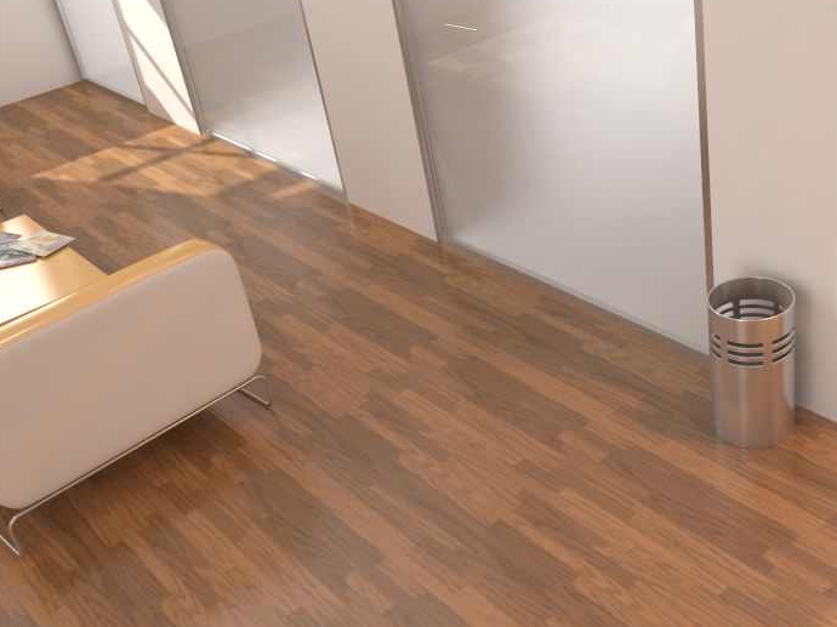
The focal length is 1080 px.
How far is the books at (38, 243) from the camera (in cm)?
469.3
